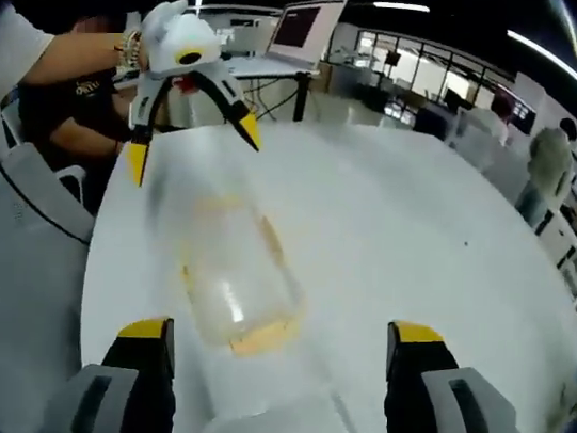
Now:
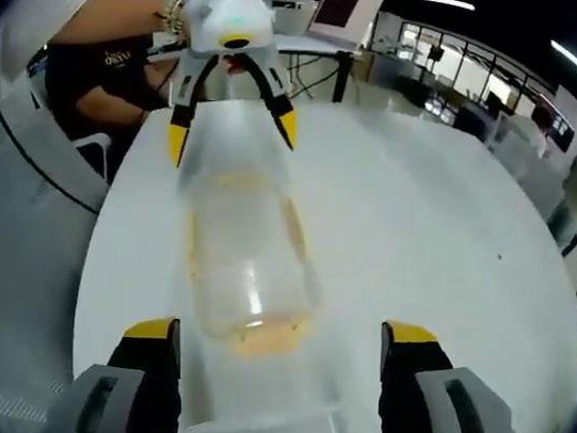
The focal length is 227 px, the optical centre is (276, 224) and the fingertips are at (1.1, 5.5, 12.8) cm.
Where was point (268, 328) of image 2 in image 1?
[261, 329]
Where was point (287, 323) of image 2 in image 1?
[277, 323]
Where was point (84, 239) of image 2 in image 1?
[79, 269]
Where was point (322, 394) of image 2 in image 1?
[317, 379]
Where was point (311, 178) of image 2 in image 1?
[281, 194]
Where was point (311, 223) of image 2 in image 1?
[285, 234]
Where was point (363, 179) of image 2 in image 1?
[328, 191]
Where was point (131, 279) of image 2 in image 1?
[130, 301]
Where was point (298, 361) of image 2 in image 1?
[291, 354]
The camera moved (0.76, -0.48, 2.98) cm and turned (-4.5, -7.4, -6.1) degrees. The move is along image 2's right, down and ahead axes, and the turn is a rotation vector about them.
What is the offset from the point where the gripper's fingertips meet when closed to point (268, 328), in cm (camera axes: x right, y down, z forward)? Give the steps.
Same point in image 1: (261, 329)
Lens distortion: small
With the camera's turn undone = (261, 329) rotated by (4.5, 7.4, 6.1) degrees = (281, 307)
Shift in y = 307 − 328 = -21 px
Pixels from centre = 307 − 224 = 83 px
Depth = (focal length × move down − pixels from centre × move ahead) / shift = (227 × (-0.48) − 83 × 2.98) / (-21) = (-108.96 − 247.34) / (-21) = -356.3 / (-21) = 17.0 cm
Right of the camera ≈ -0.6 cm
Down from the camera ≈ 8.5 cm
Offset = (right, down, depth) − fingertips = (-0.6, 8.5, 17.0) − (1.1, 5.5, 12.8) = (-1.7, 3.0, 4.2) cm
Would the fingertips close on that exact spot? no
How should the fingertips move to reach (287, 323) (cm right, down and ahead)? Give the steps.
Same point in image 1: (277, 323)
Lens distortion: small
With the camera's turn undone = (277, 323) rotated by (4.5, 7.4, 6.1) degrees = (297, 304)
Shift in y = 304 − 323 = -19 px
Pixels from centre = 304 − 224 = 80 px
Depth = (focal length × move down − pixels from centre × move ahead) / shift = (227 × (-0.48) − 80 × 2.98) / (-19) = (-108.96 − 238.4) / (-19) = -347.36 / (-19) = 18.3 cm
Right of the camera ≈ 1.0 cm
Down from the camera ≈ 8.7 cm
Offset = (right, down, depth) − fingertips = (1.0, 8.7, 18.3) − (1.1, 5.5, 12.8) = (-0.1, 3.2, 5.5) cm
Would the fingertips close on that exact spot? no
